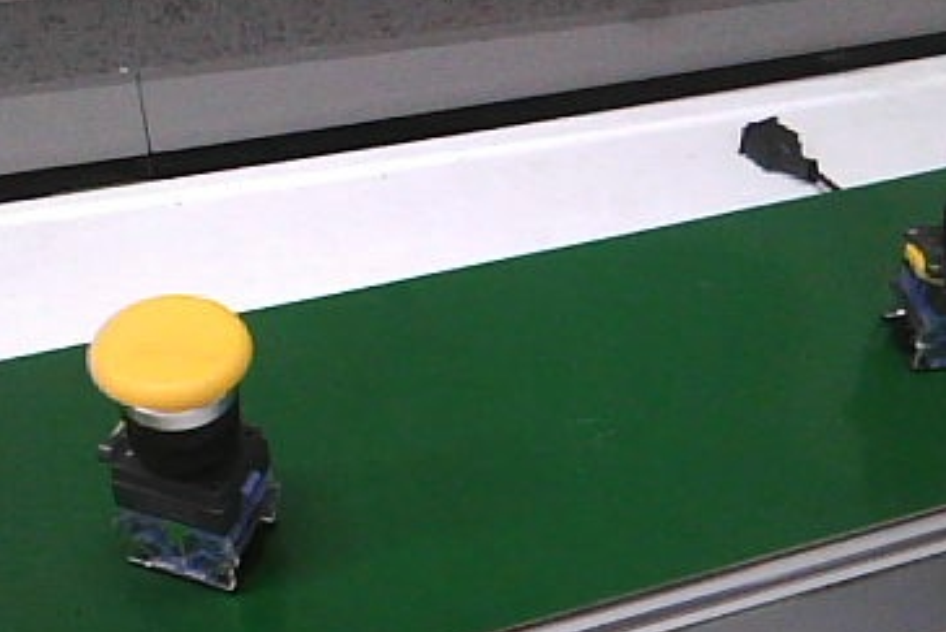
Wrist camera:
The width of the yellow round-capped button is 36 mm.
